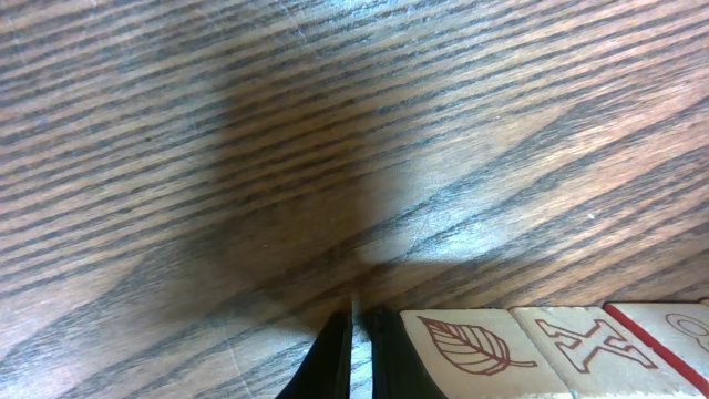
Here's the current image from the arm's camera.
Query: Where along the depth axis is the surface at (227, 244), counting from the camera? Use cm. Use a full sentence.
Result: Seen from the camera, the surface at (227, 244) lies at a depth of 8.4 cm.
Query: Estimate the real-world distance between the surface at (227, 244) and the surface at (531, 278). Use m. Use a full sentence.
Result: The real-world distance between the surface at (227, 244) and the surface at (531, 278) is approximately 0.079 m.
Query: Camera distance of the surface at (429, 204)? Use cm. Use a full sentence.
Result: Seen from the camera, the surface at (429, 204) lies at a depth of 8.6 cm.
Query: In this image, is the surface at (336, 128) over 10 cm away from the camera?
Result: No.
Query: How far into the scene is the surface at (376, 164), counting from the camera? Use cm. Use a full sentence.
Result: Relative to the camera, the surface at (376, 164) sits at a depth of 8.1 cm.
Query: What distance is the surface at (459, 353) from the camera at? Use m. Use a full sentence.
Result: The surface at (459, 353) lies at roughly 0.082 m from the camera.
